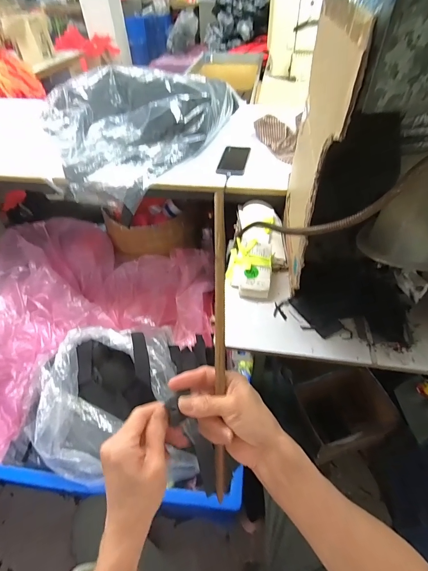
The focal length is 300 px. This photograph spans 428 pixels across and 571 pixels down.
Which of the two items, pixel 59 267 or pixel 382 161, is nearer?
pixel 382 161

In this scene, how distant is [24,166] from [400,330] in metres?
1.674

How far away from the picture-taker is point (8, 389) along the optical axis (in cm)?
84.2

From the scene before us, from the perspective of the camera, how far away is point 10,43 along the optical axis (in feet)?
5.726

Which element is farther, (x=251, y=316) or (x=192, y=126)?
(x=192, y=126)

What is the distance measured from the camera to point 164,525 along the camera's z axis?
0.884m

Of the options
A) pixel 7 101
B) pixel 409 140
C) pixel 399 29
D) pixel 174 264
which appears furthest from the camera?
pixel 7 101

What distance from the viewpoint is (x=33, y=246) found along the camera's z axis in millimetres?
960

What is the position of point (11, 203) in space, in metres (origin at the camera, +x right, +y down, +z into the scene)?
(-0.978, -0.397, 1.456)

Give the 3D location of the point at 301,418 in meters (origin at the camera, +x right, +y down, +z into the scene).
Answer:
(0.232, 0.349, 0.797)

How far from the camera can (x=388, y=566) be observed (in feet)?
0.930

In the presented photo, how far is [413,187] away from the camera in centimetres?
40.8

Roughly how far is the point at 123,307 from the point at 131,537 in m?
0.768

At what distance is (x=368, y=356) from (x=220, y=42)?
7.129 ft

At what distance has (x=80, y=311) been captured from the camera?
0.973 meters

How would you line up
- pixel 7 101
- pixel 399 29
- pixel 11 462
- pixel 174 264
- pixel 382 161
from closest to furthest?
pixel 399 29 < pixel 382 161 < pixel 11 462 < pixel 174 264 < pixel 7 101

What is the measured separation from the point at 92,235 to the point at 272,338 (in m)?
0.750

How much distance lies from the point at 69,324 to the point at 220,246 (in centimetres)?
77.5

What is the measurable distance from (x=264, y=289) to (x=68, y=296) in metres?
0.673

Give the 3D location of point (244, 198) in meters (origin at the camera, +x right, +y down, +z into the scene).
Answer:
(0.078, -0.223, 0.760)

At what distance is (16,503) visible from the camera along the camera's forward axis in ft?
3.088

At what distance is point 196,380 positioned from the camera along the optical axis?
351 mm

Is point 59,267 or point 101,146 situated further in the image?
point 59,267
